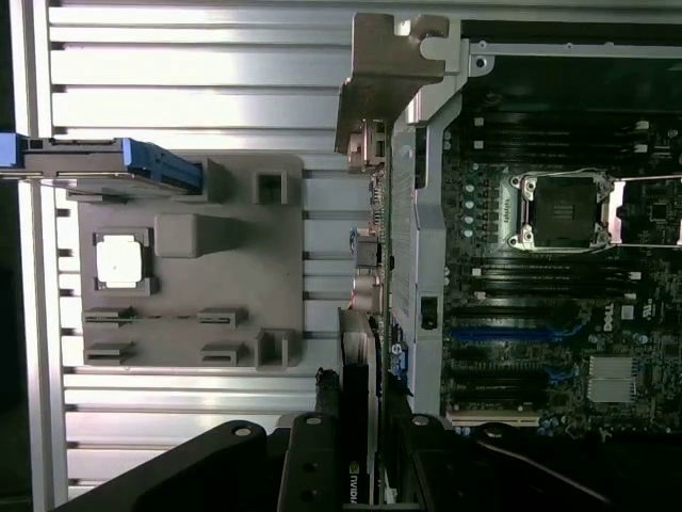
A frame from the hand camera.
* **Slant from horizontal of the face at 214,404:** 0°
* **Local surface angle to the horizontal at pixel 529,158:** 3°
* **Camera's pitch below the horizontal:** 87°
